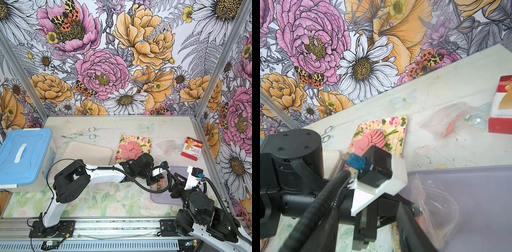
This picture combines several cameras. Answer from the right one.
Identify whether the bag located at (438, 207) is left or right of the gripper in the image.
Answer: The bag located at (438, 207)? right.
What forward distance along the tool axis separates the fingertips from the bag located at (438, 207)?
Answer: 12.2 centimeters more.
